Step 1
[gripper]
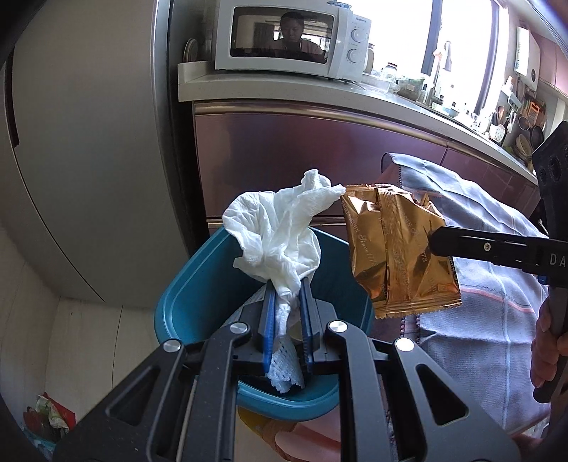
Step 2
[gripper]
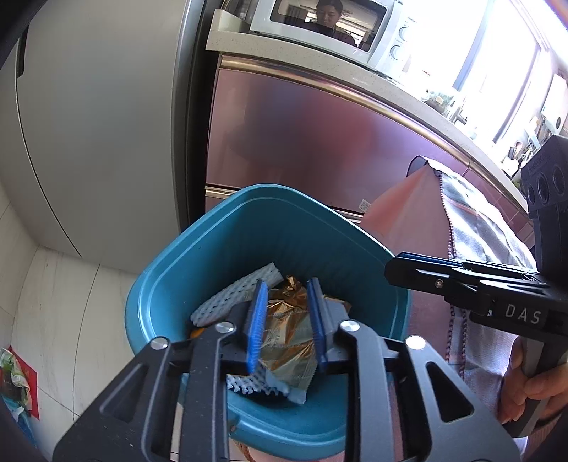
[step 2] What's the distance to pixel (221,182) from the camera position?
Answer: 52.1 cm.
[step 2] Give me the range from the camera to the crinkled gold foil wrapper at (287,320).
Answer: 21.3 cm.
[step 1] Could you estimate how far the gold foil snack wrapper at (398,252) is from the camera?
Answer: 13.6 cm.
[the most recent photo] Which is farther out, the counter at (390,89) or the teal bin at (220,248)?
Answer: The counter.
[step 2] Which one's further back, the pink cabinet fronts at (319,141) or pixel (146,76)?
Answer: The pink cabinet fronts at (319,141).
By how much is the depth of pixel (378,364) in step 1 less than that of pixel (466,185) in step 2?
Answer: 20.4 cm.
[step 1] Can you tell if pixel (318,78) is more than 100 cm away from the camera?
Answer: No.
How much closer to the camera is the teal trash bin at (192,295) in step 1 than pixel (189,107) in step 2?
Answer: 14.2 cm.
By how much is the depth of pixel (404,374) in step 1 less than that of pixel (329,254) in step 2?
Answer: 17.8 cm.
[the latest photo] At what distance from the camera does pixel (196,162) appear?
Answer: 50.7 cm.
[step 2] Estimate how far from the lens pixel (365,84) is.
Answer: 33.3 cm.
